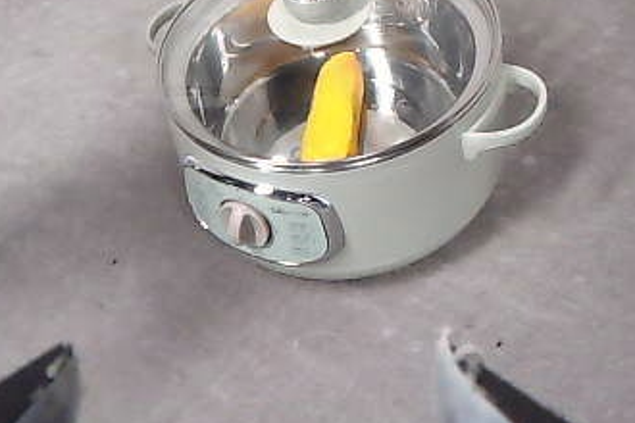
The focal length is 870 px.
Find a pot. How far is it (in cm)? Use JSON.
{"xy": [399, 223], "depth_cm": 56.6}
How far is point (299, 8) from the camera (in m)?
0.561
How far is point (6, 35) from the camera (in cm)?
88.7
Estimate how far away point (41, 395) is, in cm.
10.8
